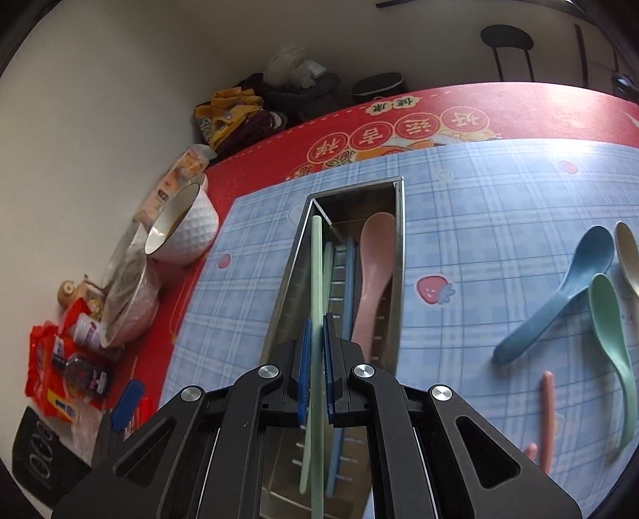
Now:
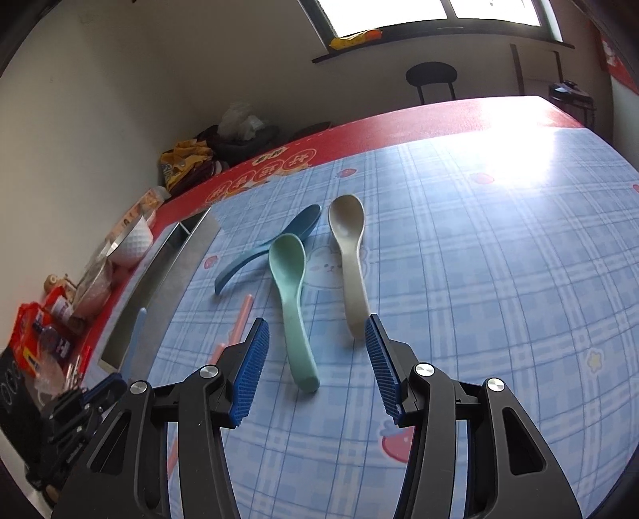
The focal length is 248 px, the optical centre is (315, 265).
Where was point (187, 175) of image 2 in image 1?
[238, 128]
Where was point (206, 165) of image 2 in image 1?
[262, 116]
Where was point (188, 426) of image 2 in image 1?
on the gripper
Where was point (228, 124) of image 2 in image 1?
[278, 71]
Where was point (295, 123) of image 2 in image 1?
[355, 72]
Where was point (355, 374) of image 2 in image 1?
out of view
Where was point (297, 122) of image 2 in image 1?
[358, 71]
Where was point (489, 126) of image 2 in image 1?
out of view
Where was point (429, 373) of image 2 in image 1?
on the gripper
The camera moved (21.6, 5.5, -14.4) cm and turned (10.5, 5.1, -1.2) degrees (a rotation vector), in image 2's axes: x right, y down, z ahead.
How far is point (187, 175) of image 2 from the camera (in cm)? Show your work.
Same point in image 1: (238, 128)
Lens distortion: too large to triangulate
Estimated depth: about 83.3 cm
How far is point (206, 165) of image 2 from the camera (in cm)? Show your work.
Same point in image 1: (262, 116)
Lens distortion: too large to triangulate
Estimated depth: about 86.0 cm
